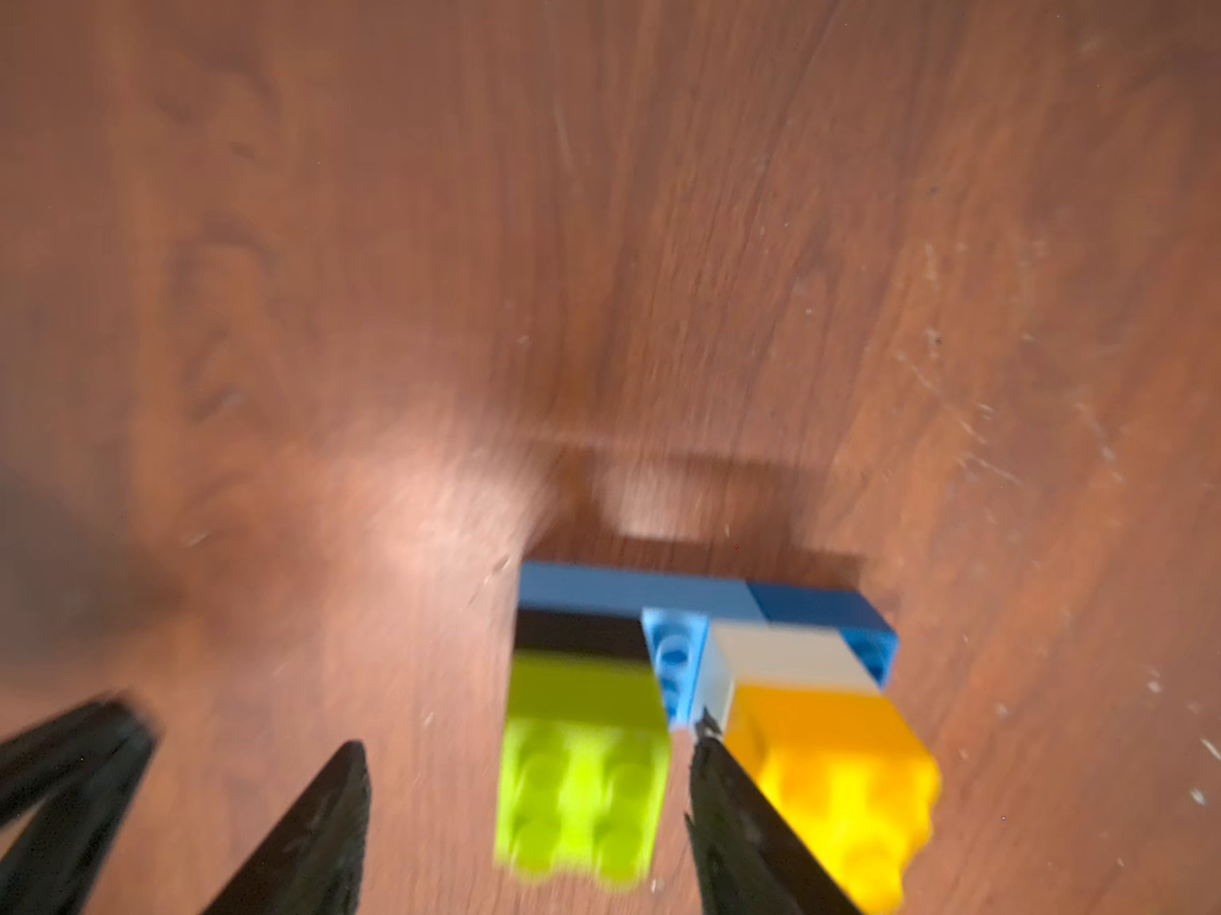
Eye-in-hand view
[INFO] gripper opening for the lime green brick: 29 millimetres
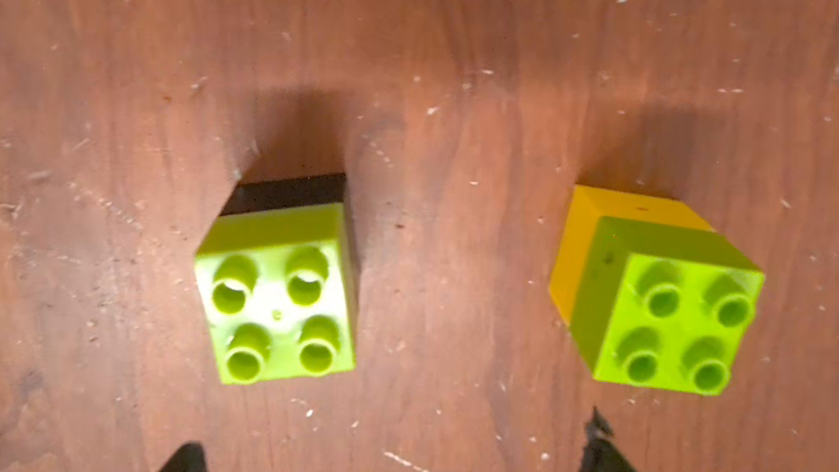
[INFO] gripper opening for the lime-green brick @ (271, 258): 32 millimetres
